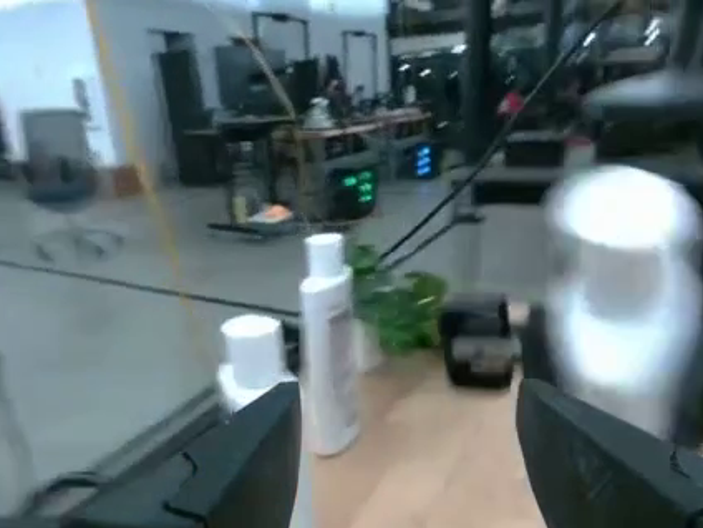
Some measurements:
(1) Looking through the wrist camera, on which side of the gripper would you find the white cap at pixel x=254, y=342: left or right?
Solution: left
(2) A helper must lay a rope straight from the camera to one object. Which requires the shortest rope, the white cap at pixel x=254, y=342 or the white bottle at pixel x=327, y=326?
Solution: the white cap
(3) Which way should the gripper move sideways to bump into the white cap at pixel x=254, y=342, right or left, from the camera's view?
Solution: left
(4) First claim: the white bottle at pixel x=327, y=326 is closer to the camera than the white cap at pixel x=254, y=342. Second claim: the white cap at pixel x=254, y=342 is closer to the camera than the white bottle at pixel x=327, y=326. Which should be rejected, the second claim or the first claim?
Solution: the first claim
